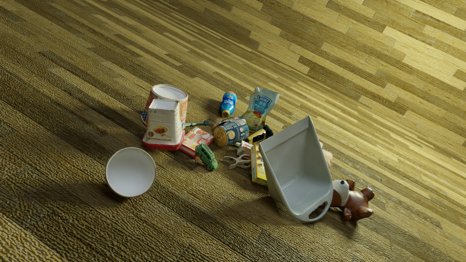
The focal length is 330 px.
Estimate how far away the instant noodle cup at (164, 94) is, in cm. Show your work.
Edge pixels: (142, 112), (186, 112)
Physical span ≈ 14.6 cm
Apparent span = 186 - 142 = 44 px
Distance = focal length × physical span / apparent span = 330 × 14.6 / 44 = 109.5 cm
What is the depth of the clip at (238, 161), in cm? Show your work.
Edge pixels: (223, 160), (250, 159)
Physical span ≈ 8.6 cm
Apparent span = √((250 - 223)² + (160 - 159)²) = 27 px
Distance = focal length × physical span / apparent span = 330 × 8.6 / 27 = 105.1 cm
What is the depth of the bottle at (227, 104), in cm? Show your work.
Edge pixels: (230, 91), (225, 117)
Physical span ≈ 11.6 cm
Apparent span = √((230 - 225)² + (117 - 91)²) = 26 px
Distance = focal length × physical span / apparent span = 330 × 11.6 / 26 = 147.2 cm
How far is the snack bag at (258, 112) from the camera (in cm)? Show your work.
Edge pixels: (267, 89), (250, 131)
Physical span ≈ 18.4 cm
Apparent span = √((267 - 250)² + (131 - 89)²) = 45 px
Distance = focal length × physical span / apparent span = 330 × 18.4 / 45 = 134.9 cm
